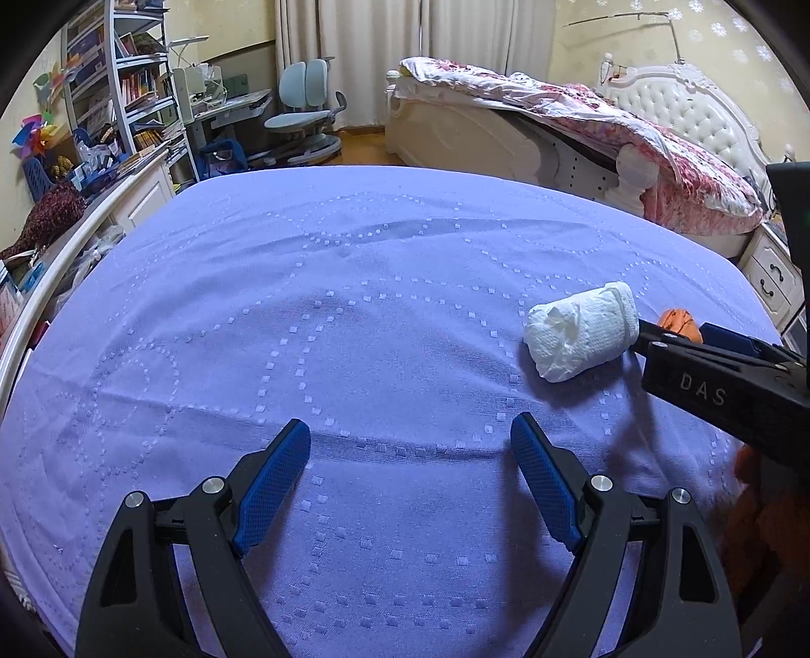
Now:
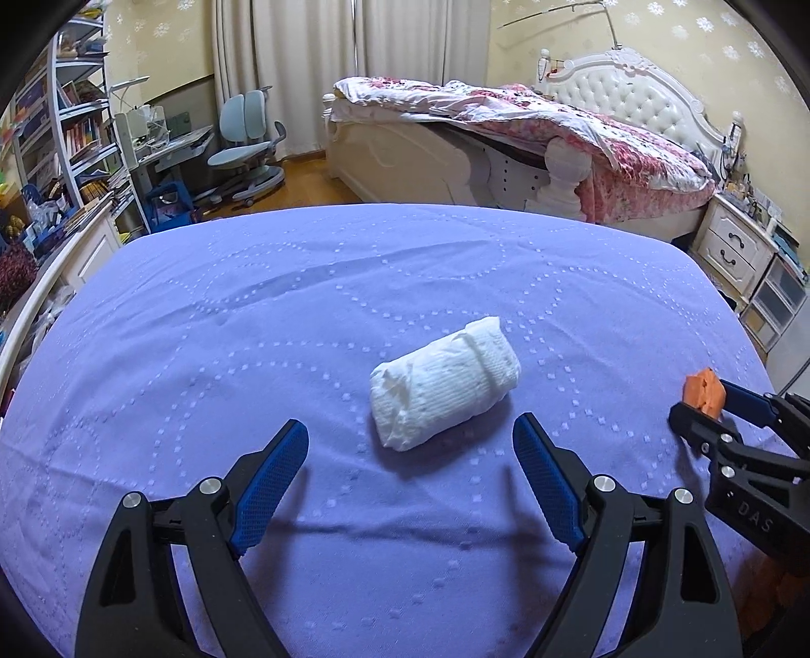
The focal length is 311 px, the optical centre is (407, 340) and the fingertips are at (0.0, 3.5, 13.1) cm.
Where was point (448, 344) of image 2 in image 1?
[600, 294]
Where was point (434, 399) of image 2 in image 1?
[595, 336]
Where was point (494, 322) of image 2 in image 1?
[626, 285]
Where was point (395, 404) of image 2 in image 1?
[560, 337]
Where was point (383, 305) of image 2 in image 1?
[512, 262]
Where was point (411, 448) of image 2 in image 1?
[568, 378]
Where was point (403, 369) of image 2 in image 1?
[570, 308]
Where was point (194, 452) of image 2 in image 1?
[323, 376]
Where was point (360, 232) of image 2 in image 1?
[472, 197]
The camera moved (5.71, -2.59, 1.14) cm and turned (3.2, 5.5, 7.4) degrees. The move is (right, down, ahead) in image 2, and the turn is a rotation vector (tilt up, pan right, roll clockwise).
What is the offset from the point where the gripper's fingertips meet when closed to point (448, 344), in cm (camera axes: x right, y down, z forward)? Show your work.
In image 1: (600, 294)
Lens distortion: too large to triangulate
Depth ≈ 11.7 cm
Right of the camera = (x - centre x) × depth / focal length = (448 - 407) × 11.7 / 311 = 1.5 cm
Down from the camera = (y - centre y) × depth / focal length = (344 - 340) × 11.7 / 311 = 0.2 cm
Offset = (right, down, depth) - fingertips = (1.5, 0.2, 11.7) - (0.0, 3.5, 13.1) = (1.5, -3.3, -1.4) cm
Would closing now pinch that exact spot? no
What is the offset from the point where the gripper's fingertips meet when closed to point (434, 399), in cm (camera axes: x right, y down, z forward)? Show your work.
In image 1: (595, 336)
Lens distortion: too large to triangulate
Depth ≈ 10.9 cm
Right of the camera = (x - centre x) × depth / focal length = (434 - 407) × 10.9 / 311 = 0.9 cm
Down from the camera = (y - centre y) × depth / focal length = (399 - 340) × 10.9 / 311 = 2.1 cm
Offset = (right, down, depth) - fingertips = (0.9, 2.1, 10.9) - (0.0, 3.5, 13.1) = (0.9, -1.4, -2.2) cm
Would closing now pinch that exact spot? no
